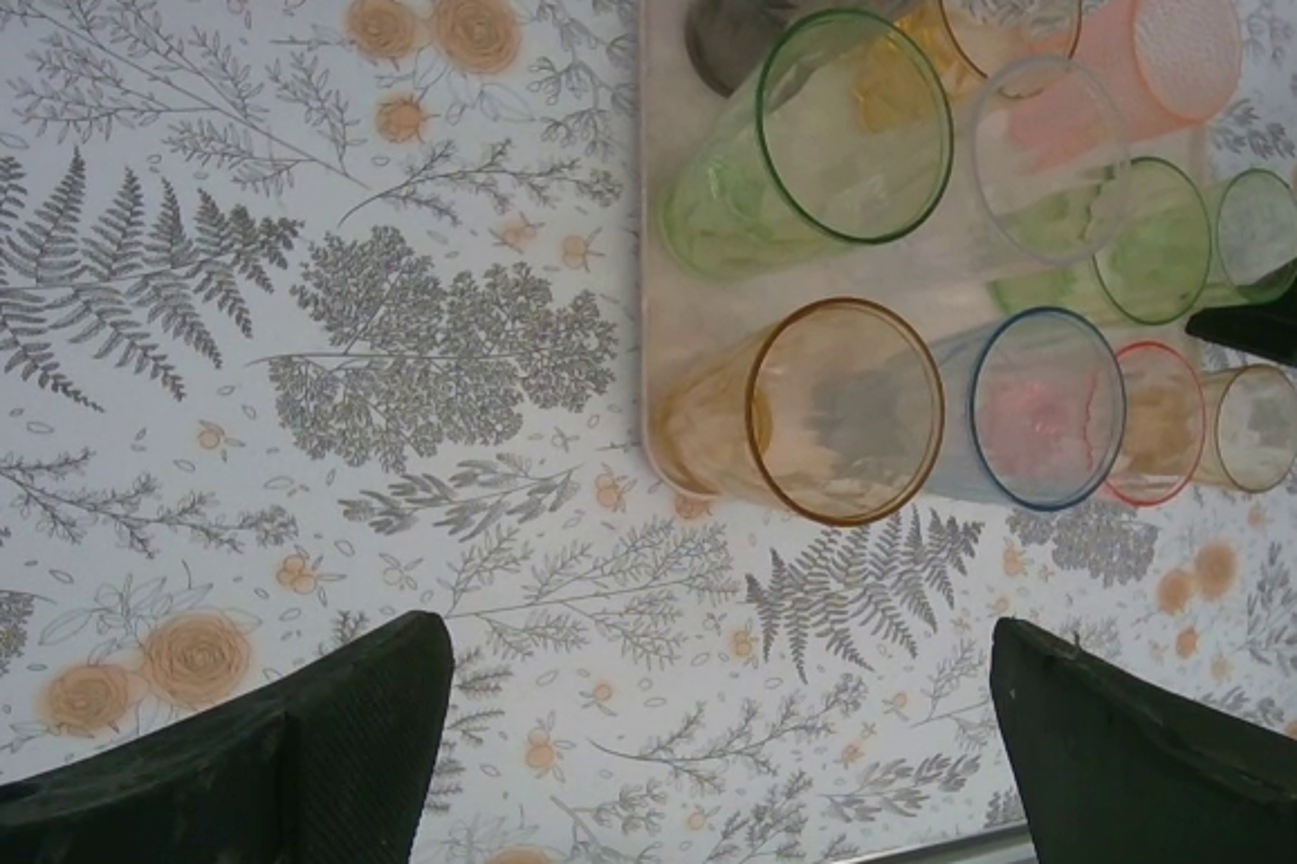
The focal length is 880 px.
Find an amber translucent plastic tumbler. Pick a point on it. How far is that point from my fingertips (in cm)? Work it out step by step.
Where the fingertips would meet: pixel (716, 633), depth ≈ 14.9 cm
Amber translucent plastic tumbler: pixel (815, 420), depth ≈ 37.4 cm
Forward = object depth - fingertip depth = 37.4 - 14.9 = 22.5 cm
Right of the fingertips ≈ 4.4 cm
Down from the fingertips ≈ -6.2 cm
Distance = √(forward² + right² + down²) = √(22.5² + 4.4² + (-6.2)²) = 23.7 cm
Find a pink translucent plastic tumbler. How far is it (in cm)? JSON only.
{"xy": [1174, 81], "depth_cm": 44.3}
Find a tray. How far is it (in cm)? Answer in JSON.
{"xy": [696, 317], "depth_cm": 44.3}
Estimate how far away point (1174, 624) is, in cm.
59.1
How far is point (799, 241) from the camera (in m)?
0.332
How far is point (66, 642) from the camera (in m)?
0.352
